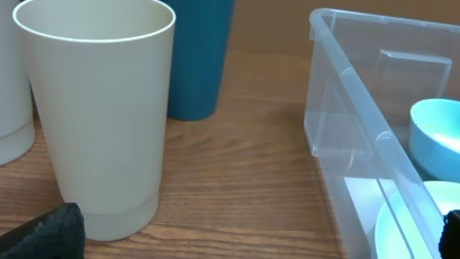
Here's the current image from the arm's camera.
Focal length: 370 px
Input: How far should the end effector advance along its axis to be level with the container at (355, 115)? Write numbers in words.
Output: Fourteen centimetres.
Input: Should the TCP slide left or right to align with the container at (355, 115)?
Output: Right.
